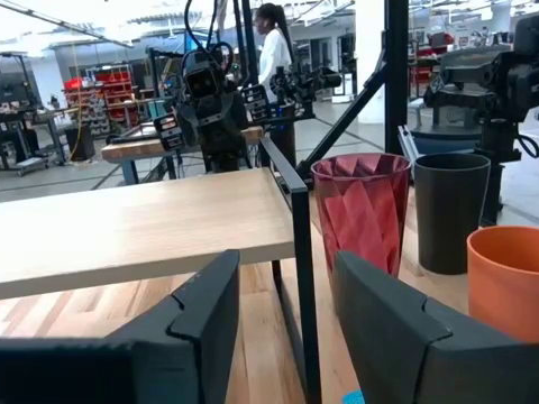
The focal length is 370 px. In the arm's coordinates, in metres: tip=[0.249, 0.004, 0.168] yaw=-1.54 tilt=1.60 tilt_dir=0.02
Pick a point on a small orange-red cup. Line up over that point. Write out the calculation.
Small orange-red cup: pixel (530, 279)
Going straight down, the gripper lands at: (306, 394)
Error right in the image ≈ 0.164 m
Error up in the image ≈ 0.117 m
Image right, in the arm's axes = (cos(yaw), sin(yaw)) = (cos(-1.54), sin(-1.54)) = (0.031, -1.000)
Image up, in the arm's axes = (-sin(yaw), cos(yaw)) = (1.000, 0.031)
Move = error right × image right + error up × image up = 0.164 × (0.031, -1.000) + 0.117 × (1.000, 0.031) = (0.122, -0.160) m
Target = tip + move = (0.249, 0.004) + (0.122, -0.160) = (0.371, -0.156) m
Length of the move = √(0.122² + (-0.160)²) = 0.201 m
Lined up to begin with (within 0.02 m)? 0.201 ≥ 0.02, so no
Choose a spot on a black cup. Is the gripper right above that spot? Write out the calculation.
Black cup: pixel (450, 210)
Going straight down, the gripper lands at: (306, 394)
Error right in the image ≈ 0.188 m
Error up in the image ≈ 0.273 m
Image right, in the arm's axes = (cos(yaw), sin(yaw)) = (cos(-1.54), sin(-1.54)) = (0.031, -1.000)
Image up, in the arm's axes = (-sin(yaw), cos(yaw)) = (1.000, 0.031)
Move = error right × image right + error up × image up = 0.188 × (0.031, -1.000) + 0.273 × (1.000, 0.031) = (0.279, -0.180) m
Target = tip + move = (0.249, 0.004) + (0.279, -0.180) = (0.528, -0.176) m
Length of the move = √(0.279² + (-0.180)²) = 0.332 m
Lined up (within 0.02 m)? 0.332 ≥ 0.02, so no
